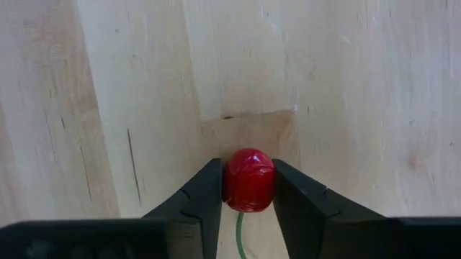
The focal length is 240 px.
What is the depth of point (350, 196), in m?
0.117
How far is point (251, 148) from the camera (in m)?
0.104
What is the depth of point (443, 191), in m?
0.116
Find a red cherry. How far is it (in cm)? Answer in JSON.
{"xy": [250, 169], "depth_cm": 9.3}
